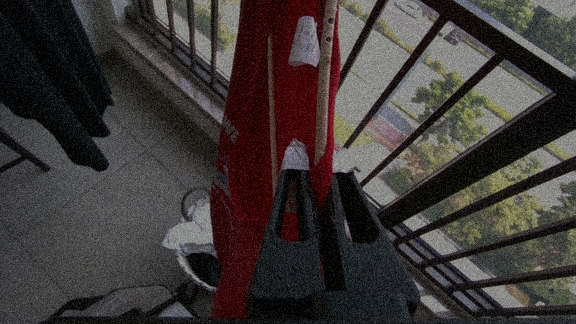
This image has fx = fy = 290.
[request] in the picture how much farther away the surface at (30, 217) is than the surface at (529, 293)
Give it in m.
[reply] The surface at (30, 217) is more remote from the camera than the surface at (529, 293) by 0.319 m.
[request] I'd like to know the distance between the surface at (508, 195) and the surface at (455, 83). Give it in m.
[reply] The Euclidean distance from the surface at (508, 195) to the surface at (455, 83) measures 0.299 m.
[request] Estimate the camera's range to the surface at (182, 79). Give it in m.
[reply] From the viewpoint of this photo, the surface at (182, 79) is 1.340 m away.
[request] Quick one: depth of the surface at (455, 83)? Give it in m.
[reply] From the lens, the surface at (455, 83) is about 0.692 m away.
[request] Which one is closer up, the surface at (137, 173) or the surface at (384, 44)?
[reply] Of the surface at (137, 173) and the surface at (384, 44), the lower depth value goes to the surface at (384, 44).
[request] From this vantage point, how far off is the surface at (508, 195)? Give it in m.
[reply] The estimated depth of the surface at (508, 195) from the camera is 0.694 m.
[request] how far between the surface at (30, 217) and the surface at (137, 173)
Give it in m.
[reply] In the real scene, the surface at (30, 217) and the surface at (137, 173) are separated by 0.433 m, point to point.
